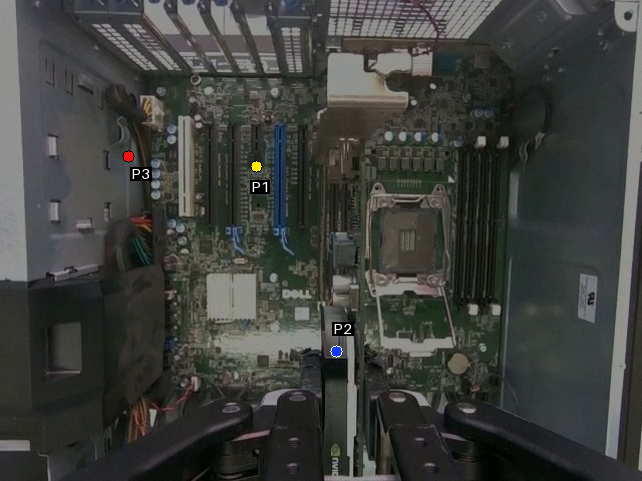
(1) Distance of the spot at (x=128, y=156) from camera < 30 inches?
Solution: yes
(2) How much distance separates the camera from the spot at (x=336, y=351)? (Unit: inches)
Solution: 5.4
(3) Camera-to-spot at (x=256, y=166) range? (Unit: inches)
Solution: 13.8
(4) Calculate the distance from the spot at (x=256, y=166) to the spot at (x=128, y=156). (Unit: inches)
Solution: 4.1
